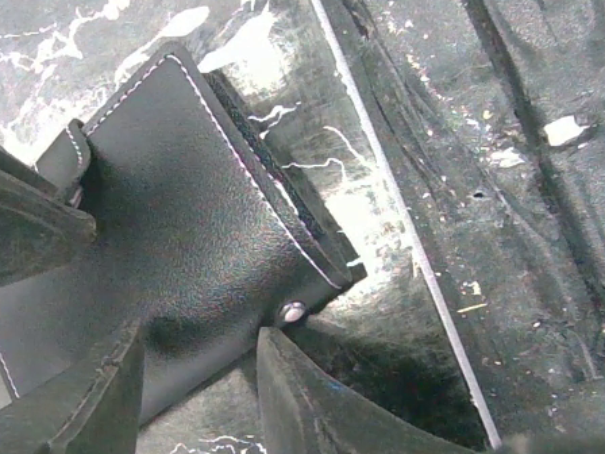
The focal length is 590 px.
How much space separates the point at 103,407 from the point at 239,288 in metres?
0.053

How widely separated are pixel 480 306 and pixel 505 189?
0.030 metres

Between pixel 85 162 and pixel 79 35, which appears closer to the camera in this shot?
pixel 85 162

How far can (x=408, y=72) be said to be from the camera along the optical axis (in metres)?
0.163

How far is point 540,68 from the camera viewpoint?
0.479ft

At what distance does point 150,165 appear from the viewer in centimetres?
14.4

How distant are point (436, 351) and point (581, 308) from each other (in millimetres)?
35

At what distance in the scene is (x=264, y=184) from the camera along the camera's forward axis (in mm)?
135

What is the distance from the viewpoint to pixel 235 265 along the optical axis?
0.444ft

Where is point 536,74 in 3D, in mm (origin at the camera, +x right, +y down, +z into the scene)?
(53, -34, 146)

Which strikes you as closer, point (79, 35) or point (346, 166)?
point (346, 166)

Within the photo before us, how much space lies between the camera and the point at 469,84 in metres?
0.158

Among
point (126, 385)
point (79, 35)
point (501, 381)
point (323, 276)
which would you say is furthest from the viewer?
point (79, 35)

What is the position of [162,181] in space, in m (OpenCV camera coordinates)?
(-0.035, -0.011, 0.143)

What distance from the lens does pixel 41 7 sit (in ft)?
0.614

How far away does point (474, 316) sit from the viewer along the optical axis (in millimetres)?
158

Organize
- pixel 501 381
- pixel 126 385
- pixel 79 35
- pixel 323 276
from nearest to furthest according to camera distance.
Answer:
pixel 126 385, pixel 323 276, pixel 501 381, pixel 79 35

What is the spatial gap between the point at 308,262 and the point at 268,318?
17 mm

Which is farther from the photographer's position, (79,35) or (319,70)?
(79,35)

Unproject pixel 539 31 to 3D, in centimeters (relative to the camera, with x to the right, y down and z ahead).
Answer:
(5.3, -4.4, 14.6)

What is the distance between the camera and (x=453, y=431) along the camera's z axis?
0.143 metres

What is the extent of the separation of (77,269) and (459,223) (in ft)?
0.332
